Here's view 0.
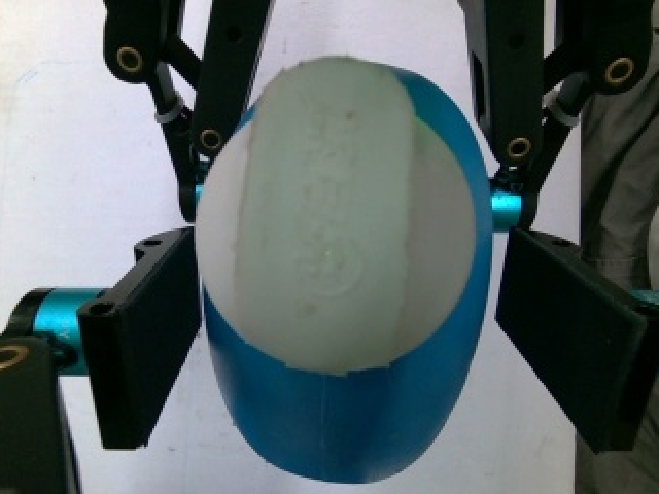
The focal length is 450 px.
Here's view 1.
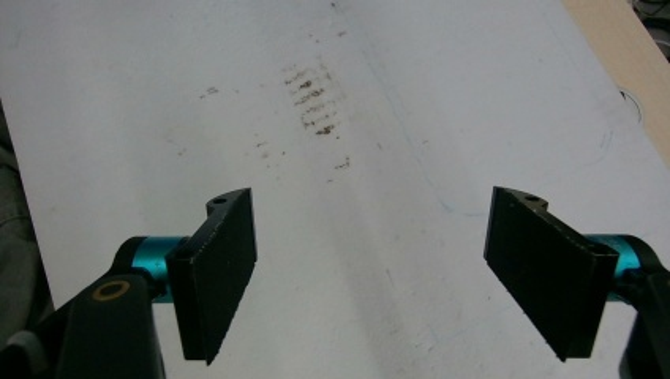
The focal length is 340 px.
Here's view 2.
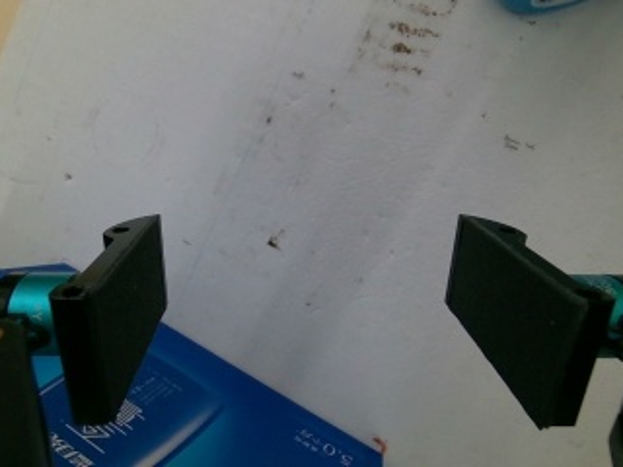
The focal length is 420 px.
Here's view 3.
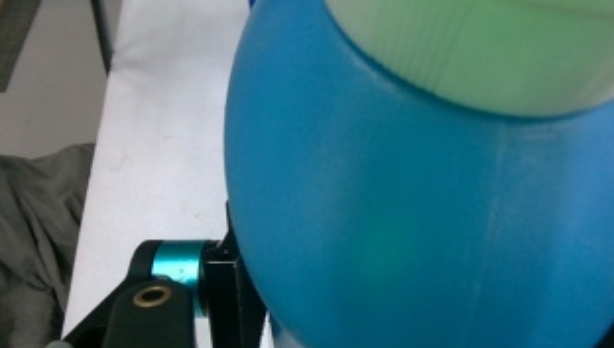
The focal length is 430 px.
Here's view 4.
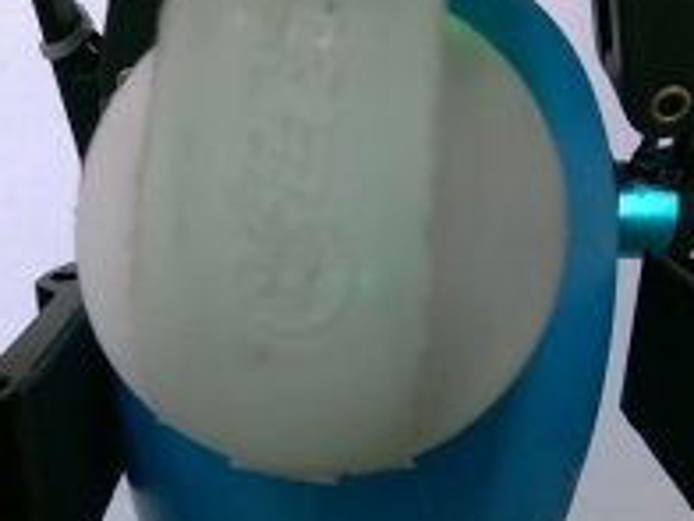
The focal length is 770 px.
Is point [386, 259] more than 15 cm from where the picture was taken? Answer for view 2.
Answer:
Yes.
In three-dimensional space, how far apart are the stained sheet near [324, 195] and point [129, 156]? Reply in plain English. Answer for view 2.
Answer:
The distance separating the stained sheet near [324, 195] and point [129, 156] is roughly 13.3 cm.
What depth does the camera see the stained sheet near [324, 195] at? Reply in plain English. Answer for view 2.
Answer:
The stained sheet near [324, 195] appears at a camera distance of 25.4 cm.
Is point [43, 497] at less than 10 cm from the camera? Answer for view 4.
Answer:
Yes.
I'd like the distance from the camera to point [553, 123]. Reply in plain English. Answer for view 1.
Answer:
The distance between the lens and point [553, 123] is 29.9 cm.
